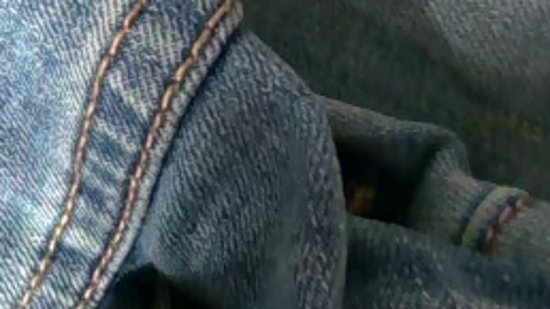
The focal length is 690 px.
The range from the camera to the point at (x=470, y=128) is 126 mm.
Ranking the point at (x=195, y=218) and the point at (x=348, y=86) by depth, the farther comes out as the point at (x=348, y=86).
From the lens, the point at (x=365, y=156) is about 116 mm away.
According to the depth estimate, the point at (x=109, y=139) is 116 mm from the camera.
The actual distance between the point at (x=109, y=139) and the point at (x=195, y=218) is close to 22 mm.
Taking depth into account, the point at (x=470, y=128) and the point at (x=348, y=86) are 22 mm apart.
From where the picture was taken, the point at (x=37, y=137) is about 123 mm away.
